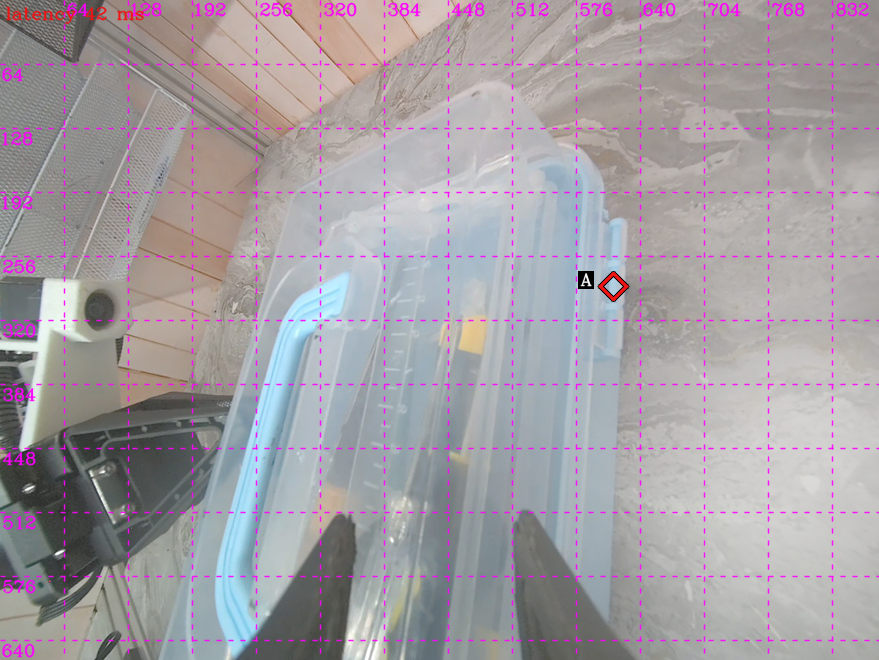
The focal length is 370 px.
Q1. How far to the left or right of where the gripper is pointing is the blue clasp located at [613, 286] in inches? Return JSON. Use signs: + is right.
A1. {"right_in": 2.8}

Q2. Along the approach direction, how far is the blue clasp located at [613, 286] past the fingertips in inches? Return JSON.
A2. {"estimate_in": 2.5}

